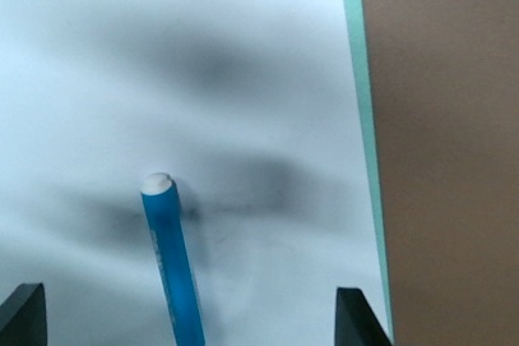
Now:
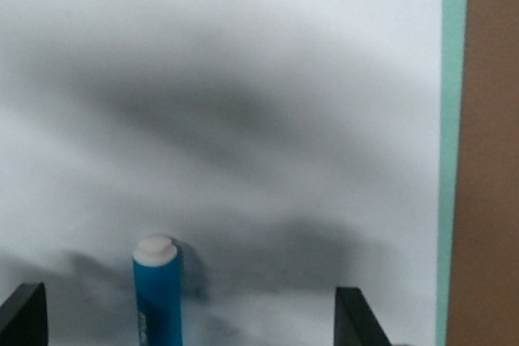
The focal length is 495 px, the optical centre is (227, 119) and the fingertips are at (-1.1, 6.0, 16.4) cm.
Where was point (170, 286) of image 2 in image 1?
[170, 210]
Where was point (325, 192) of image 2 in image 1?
[280, 130]
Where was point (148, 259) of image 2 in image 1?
[151, 190]
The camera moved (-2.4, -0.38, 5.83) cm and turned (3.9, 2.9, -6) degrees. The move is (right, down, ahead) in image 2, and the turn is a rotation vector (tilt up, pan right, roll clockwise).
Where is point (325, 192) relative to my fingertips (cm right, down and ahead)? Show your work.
In image 1: (280, 130)
Lens distortion: small
Corrected for the turn = (280, 130) rotated by (-3.9, -2.9, 6) degrees = (252, 168)
Shift in x = 252 - 325 = -73 px
Pixels from centre = 252 - 227 = 25 px
Depth = (focal length * move right - pixels from centre * move ahead) / shift = (495 * (-2.4) - 25 * 5.83) / (-73) = (-1188 - 145.75) / (-73) = -1333.75 / (-73) = 18.3 cm
Right of the camera = (x - centre x) * depth / focal length = (325 - 227) * 18.3 / 495 = 3.6 cm
Down from the camera = (y - centre y) * depth / focal length = (192 - 119) * 18.3 / 495 = 2.7 cm
From the fingertips = (right, down, depth) - fingertips = (3.6, 2.7, 18.3) - (-1.1, 6.0, 16.4) = (4.7, -3.3, 1.9) cm
Is that point where the fingertips would close? no
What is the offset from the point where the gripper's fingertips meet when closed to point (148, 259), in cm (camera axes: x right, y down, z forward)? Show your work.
In image 1: (151, 190)
Lens distortion: small
Corrected for the turn = (151, 190) rotated by (-3.9, -2.9, 6) degrees = (115, 216)
Shift in y = 216 - 259 = -43 px
Pixels from centre = 216 - 119 = 97 px
Depth = (focal length * move down - pixels from centre * move ahead) / shift = (495 * (-0.38) - 97 * 5.83) / (-43) = (-188.1 - 565.51) / (-43) = -753.61 / (-43) = 17.5 cm
Right of the camera = (x - centre x) * depth / focal length = (148 - 227) * 17.5 / 495 = -2.8 cm
Down from the camera = (y - centre y) * depth / focal length = (259 - 119) * 17.5 / 495 = 4.9 cm
From the fingertips = (right, down, depth) - fingertips = (-2.8, 4.9, 17.5) - (-1.1, 6.0, 16.4) = (-1.7, -1.1, 1.1) cm
Is that point where the fingertips would close? maybe
